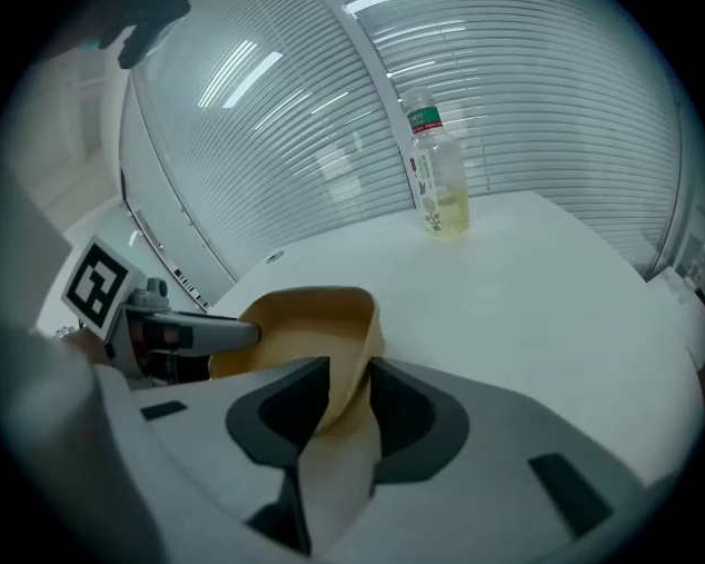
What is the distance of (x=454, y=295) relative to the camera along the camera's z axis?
0.497 feet

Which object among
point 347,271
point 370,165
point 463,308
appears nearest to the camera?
point 463,308

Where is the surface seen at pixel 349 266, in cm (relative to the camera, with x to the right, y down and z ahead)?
(-0.5, -2.5, 27.2)

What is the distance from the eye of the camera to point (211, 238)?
0.736m

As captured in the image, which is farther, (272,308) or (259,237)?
(259,237)

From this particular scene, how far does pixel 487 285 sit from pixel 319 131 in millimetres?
476

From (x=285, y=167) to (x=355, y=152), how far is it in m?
0.216

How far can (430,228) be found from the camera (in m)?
0.233

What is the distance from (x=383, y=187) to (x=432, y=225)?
227 millimetres

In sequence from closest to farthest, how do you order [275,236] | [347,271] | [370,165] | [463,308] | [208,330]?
1. [208,330]
2. [463,308]
3. [347,271]
4. [370,165]
5. [275,236]

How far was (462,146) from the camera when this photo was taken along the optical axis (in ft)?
0.857

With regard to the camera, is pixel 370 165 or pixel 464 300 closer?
pixel 464 300

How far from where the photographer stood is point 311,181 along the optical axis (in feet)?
1.403

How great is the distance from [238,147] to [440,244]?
2.138ft

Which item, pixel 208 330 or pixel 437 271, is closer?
pixel 208 330

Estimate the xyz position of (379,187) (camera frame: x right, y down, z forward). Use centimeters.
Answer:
(6.9, -23.9, 38.9)

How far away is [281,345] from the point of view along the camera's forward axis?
6.45 inches

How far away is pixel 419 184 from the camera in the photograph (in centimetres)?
20.0

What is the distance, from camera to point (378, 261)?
24.9cm

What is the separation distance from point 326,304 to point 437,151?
21.6 centimetres

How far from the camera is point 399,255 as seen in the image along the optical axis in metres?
0.241

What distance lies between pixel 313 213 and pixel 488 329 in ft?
1.685

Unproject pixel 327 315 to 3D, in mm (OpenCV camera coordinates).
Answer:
(-23, 31, 153)
